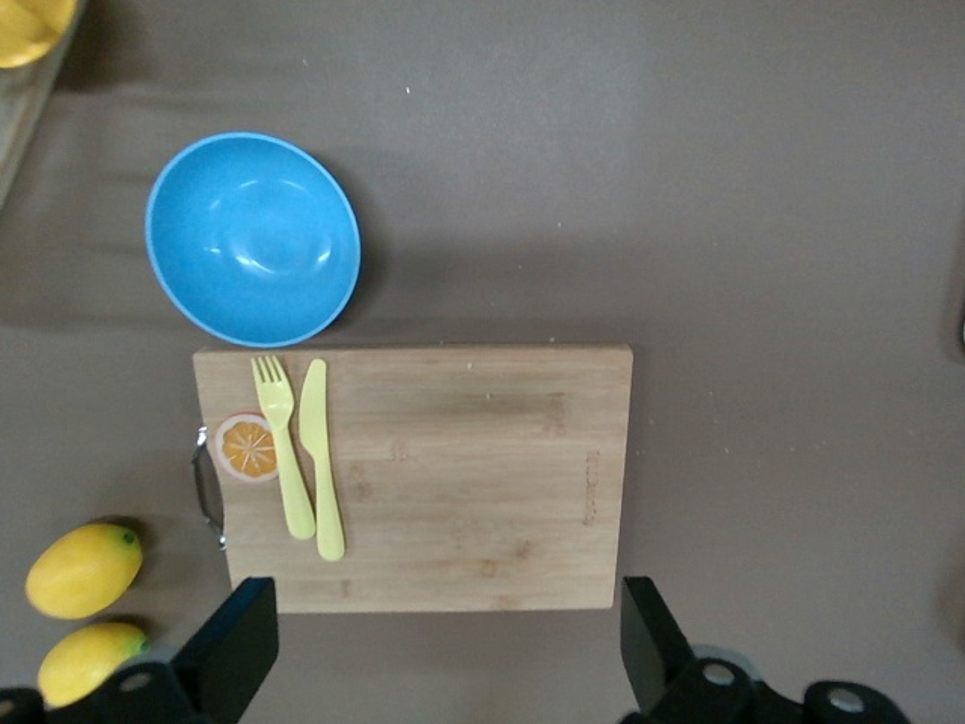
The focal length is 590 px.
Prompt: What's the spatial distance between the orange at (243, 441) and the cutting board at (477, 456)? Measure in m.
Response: ~0.181 metres

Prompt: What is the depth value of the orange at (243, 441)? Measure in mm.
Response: ~448 millimetres

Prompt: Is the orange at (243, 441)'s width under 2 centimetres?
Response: No

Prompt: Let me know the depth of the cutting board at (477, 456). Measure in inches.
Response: ~18.1 inches

